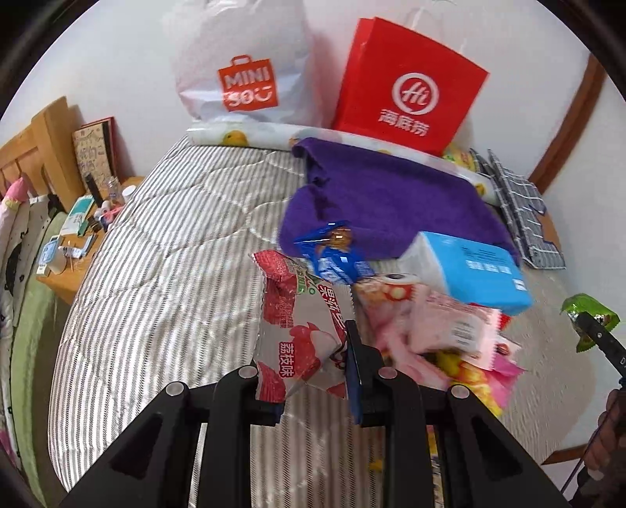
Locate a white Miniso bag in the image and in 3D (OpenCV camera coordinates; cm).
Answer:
(242,67), at (-11.2, -29.8, 25.5)

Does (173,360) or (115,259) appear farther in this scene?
(115,259)

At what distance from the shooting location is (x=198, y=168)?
30.1 centimetres

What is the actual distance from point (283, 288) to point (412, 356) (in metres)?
0.10

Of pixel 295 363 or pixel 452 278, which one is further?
pixel 452 278

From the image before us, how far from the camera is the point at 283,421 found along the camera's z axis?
0.14 meters

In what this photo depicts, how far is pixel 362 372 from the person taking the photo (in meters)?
0.08

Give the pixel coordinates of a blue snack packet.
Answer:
(333, 254)

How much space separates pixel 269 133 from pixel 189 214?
188 mm

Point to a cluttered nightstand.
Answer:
(82, 234)

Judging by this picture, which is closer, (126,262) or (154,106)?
(126,262)

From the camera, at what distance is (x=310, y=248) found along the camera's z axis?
217 mm

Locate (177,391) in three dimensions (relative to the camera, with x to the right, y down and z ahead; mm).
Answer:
(-46, 41, 61)

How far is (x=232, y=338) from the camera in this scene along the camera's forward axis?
0.574 ft

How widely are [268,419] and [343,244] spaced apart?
0.16 m

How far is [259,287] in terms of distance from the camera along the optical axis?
0.688 feet

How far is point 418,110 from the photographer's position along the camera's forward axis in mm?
345

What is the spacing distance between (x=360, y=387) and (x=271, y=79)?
0.39m

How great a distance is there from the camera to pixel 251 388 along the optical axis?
2.86 inches

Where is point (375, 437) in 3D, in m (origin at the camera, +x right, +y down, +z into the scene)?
(0.044, 0.132, 0.147)
